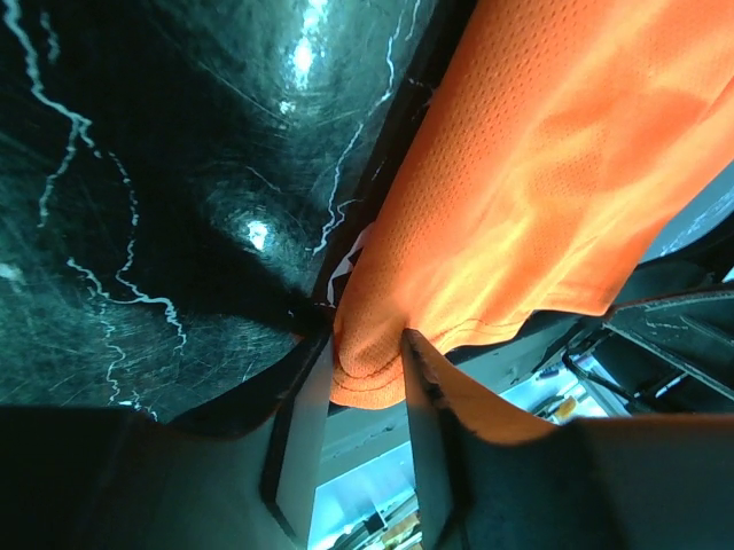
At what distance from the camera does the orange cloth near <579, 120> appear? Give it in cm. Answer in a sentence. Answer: The depth is 12.4cm.
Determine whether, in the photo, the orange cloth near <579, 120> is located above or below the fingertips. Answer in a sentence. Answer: In the photo, the orange cloth near <579, 120> is above the fingertips.
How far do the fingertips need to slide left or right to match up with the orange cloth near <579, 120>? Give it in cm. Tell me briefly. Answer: 6.1cm right, roughly.
